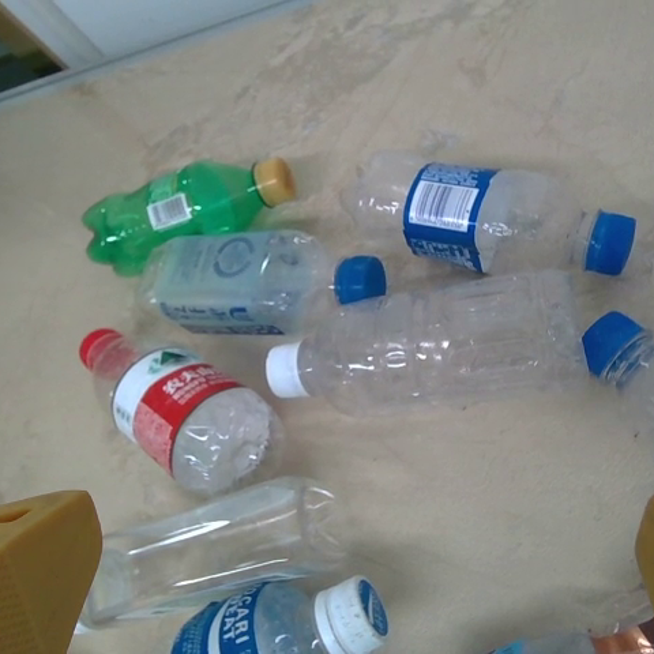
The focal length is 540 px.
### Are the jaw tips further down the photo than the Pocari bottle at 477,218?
Yes.

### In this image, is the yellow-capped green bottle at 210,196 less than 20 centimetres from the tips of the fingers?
No.

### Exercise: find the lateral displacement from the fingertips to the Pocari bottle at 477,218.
Right: 5 centimetres.

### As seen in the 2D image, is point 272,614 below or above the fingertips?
Below.

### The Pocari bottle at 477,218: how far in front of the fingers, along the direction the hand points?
20 centimetres.

